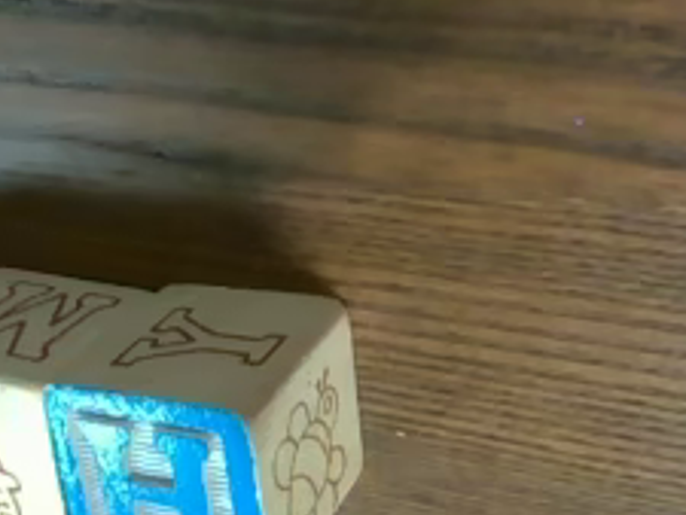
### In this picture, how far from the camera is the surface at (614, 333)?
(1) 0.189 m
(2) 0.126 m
(2)

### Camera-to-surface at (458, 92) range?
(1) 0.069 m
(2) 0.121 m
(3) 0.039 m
(2)

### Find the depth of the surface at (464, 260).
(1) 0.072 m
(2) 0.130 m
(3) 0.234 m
(2)

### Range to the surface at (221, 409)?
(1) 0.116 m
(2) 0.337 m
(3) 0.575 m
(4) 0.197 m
(1)

